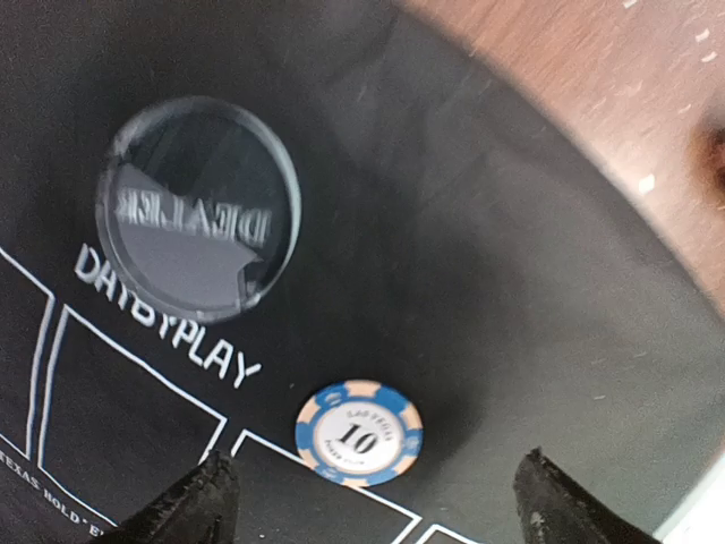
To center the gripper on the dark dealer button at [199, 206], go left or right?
left
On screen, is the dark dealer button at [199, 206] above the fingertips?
yes
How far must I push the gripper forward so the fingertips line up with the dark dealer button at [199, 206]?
approx. 1.4 in
